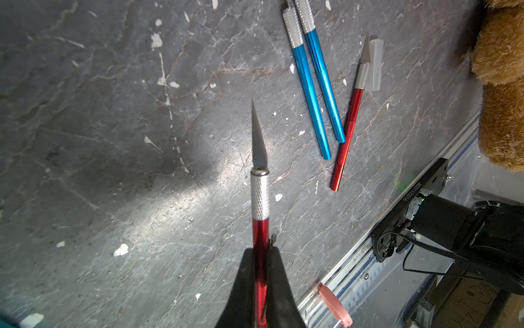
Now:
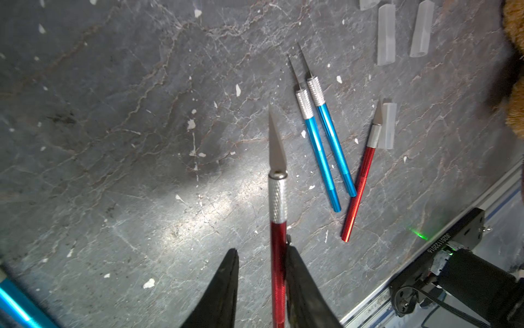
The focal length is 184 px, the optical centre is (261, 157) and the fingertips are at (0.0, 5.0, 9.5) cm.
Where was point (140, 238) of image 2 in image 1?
[101, 194]
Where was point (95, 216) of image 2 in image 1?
[30, 165]
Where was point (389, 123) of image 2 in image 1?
[376, 62]
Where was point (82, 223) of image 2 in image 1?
[11, 174]
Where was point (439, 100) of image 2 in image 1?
[418, 44]
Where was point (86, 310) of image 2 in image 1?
[37, 291]
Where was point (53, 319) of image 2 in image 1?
out of view
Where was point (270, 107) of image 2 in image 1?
[254, 30]
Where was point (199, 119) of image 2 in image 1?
[167, 35]
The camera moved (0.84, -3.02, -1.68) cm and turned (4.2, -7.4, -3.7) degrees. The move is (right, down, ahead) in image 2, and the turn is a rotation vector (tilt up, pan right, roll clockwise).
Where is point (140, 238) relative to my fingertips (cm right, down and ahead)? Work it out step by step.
Match in image 1: (101, 194)
Lens distortion: small
Without the rotation = (101, 194) rotated by (-4.2, 7.4, 3.7) degrees = (135, 195)
Parallax in y = 195 - 238 = -43 px
Pixels from centre = 195 - 157 = 38 px
Depth = (focal length * move down - pixels from centre * move ahead) / parallax = (184 * (-3.02) - 38 * (-1.68)) / (-43) = (-555.68 - (-63.84)) / (-43) = -491.84 / (-43) = 11.4 cm
Right of the camera: about -7.6 cm
Down from the camera: about 4.8 cm
Offset = (right, down, depth) - fingertips = (-7.6, 4.8, 11.4) - (0.0, 5.0, 9.5) = (-7.6, -0.2, 1.9) cm
Would closing now pinch that exact spot? no
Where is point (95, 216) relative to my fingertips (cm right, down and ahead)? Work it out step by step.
Match in image 1: (30, 165)
Lens distortion: small
Without the rotation = (30, 165) rotated by (-4.2, 7.4, 3.7) degrees = (82, 164)
Parallax in y = 164 - 216 = -52 px
Pixels from centre = 164 - 157 = 7 px
Depth = (focal length * move down - pixels from centre * move ahead) / parallax = (184 * (-3.02) - 7 * (-1.68)) / (-52) = (-555.68 - (-11.76)) / (-52) = -543.92 / (-52) = 10.5 cm
Right of the camera: about -9.5 cm
Down from the camera: about 3.2 cm
Offset = (right, down, depth) - fingertips = (-9.5, 3.2, 10.5) - (0.0, 5.0, 9.5) = (-9.5, -1.8, 1.0) cm
Would closing now pinch that exact spot? no
